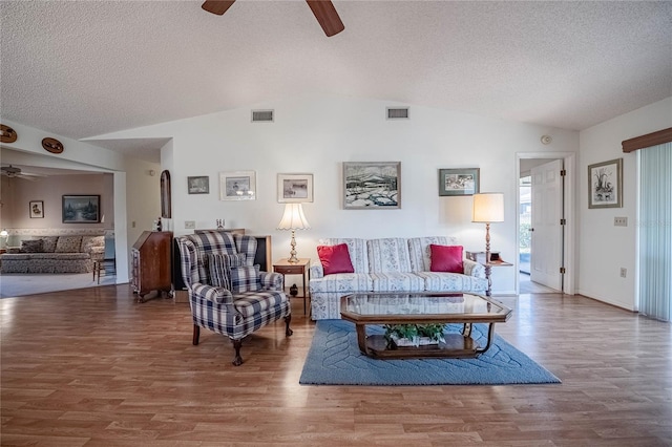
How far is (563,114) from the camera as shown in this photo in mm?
4066

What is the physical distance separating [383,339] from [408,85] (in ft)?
10.3

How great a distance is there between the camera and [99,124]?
445 cm

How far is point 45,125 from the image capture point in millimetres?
4305

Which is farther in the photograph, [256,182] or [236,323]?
[256,182]

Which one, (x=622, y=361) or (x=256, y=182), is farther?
(x=256, y=182)

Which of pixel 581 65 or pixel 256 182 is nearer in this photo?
pixel 581 65

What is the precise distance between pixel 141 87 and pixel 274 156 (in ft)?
5.93

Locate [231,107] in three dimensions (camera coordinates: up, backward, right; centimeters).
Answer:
(174, -458, -156)

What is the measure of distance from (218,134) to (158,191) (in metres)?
3.10

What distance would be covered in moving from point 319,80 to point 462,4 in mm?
2105

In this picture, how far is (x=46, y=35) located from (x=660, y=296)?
22.0ft

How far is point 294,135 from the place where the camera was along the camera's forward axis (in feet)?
15.1

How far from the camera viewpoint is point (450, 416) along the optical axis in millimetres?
1796

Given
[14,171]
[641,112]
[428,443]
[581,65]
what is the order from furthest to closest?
[14,171], [641,112], [581,65], [428,443]

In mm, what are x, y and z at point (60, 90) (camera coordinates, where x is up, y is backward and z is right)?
(1537, -3541, -3189)

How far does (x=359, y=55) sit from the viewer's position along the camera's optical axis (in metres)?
3.40

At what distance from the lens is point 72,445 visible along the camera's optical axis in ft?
5.23

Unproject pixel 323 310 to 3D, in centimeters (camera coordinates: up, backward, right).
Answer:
(-98, -348, -14)

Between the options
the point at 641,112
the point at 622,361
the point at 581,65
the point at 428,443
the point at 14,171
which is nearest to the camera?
the point at 428,443

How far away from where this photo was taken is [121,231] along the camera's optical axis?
5832 mm

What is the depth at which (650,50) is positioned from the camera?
263 cm

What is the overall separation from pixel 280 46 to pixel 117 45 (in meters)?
1.55
